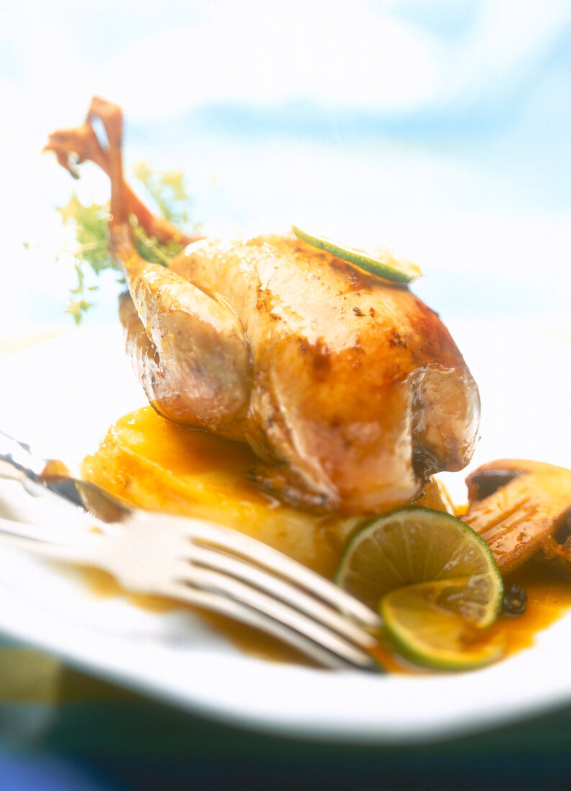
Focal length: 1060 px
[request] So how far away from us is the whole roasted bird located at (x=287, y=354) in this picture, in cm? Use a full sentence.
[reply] In camera coordinates, the whole roasted bird located at (x=287, y=354) has a depth of 28.5 centimeters.
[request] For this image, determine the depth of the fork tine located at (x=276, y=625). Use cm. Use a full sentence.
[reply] From the viewpoint of this photo, the fork tine located at (x=276, y=625) is 23.4 centimeters away.
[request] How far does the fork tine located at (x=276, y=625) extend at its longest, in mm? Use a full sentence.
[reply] The longest measurement of the fork tine located at (x=276, y=625) is around 49 millimeters.
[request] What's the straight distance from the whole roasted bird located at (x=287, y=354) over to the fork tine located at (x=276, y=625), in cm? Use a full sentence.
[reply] From the whole roasted bird located at (x=287, y=354) to the fork tine located at (x=276, y=625) it is 8.0 centimeters.
